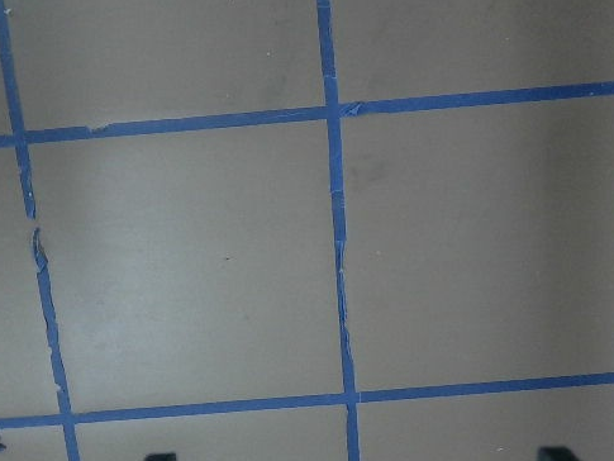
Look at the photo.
What's the depth of the surface at <275, 195> in this frame? No need to be exact. Tell me briefly. Answer: Depth: 47 cm.
From where this photo was taken, how far away is the surface at <299, 309>? No need to be exact. Answer in a sentence. Answer: It's 49 cm away.
Tell me the distance between the camera and the surface at <189, 148>. No need to be exact. Answer in a sentence. Answer: It's about 47 cm away.
